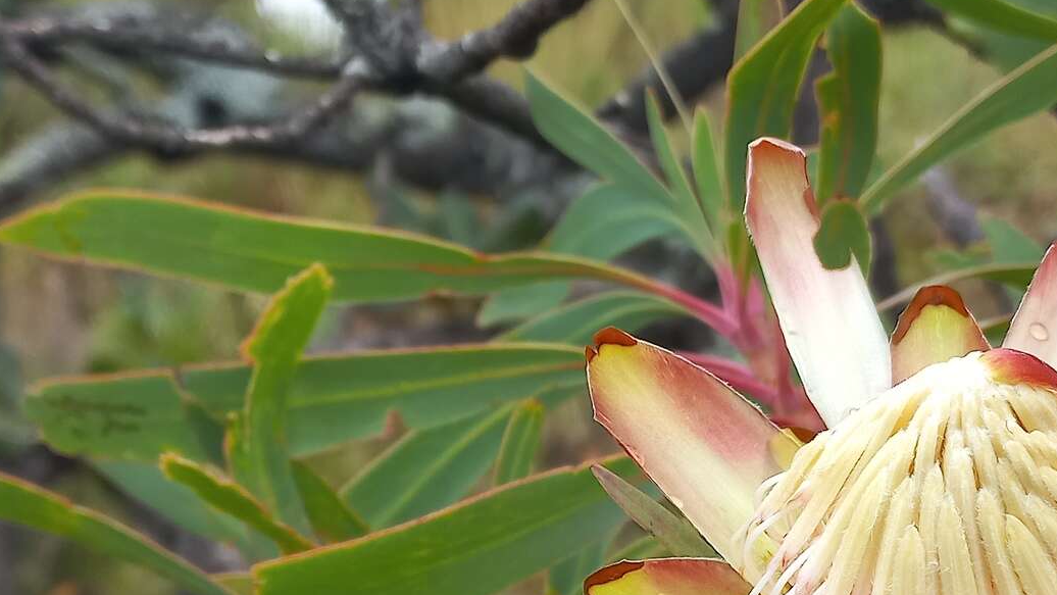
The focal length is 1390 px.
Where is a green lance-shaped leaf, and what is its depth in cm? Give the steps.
Location: (283, 247)
Edge pixels: (7, 222), (659, 285)
Apparent size = √((659 - 7)² + (285 - 222)²) = 655 px
Actual size ≈ 11.1 cm
Distance = focal length × actual size / apparent size = 1390 × 11.1 / 655 = 23.6 cm
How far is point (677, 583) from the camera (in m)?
0.19
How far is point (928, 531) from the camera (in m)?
0.17
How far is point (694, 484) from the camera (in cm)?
19.2
